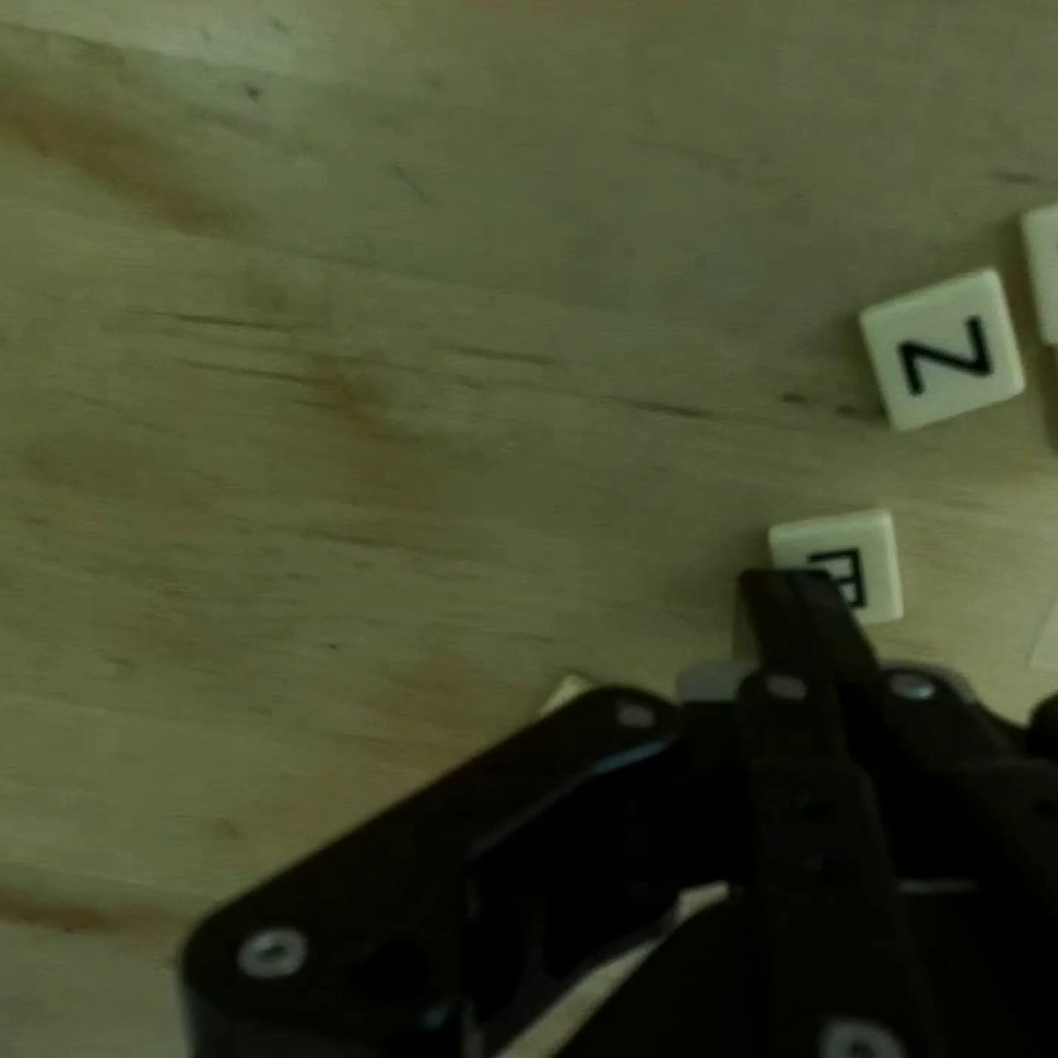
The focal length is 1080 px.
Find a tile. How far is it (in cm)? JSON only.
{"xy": [939, 332], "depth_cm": 14.8}
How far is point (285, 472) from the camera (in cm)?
17.4
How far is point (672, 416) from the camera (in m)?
0.163
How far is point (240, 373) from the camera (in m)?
0.167
